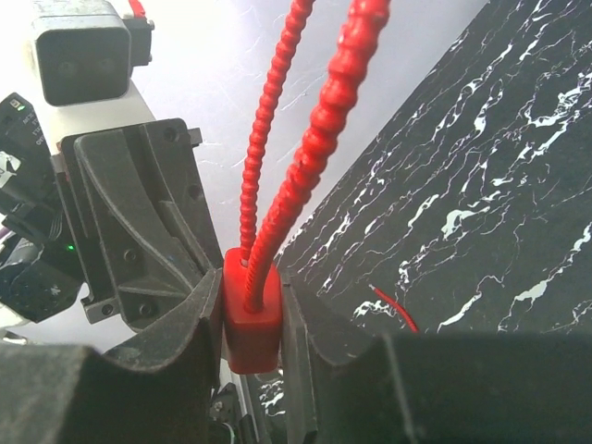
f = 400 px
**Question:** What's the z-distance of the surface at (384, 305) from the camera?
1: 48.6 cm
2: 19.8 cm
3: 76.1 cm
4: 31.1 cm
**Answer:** 1

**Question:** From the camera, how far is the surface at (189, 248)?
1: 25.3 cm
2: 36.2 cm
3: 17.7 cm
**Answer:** 3

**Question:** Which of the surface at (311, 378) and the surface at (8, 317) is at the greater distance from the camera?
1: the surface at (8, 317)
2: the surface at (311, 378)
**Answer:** 1

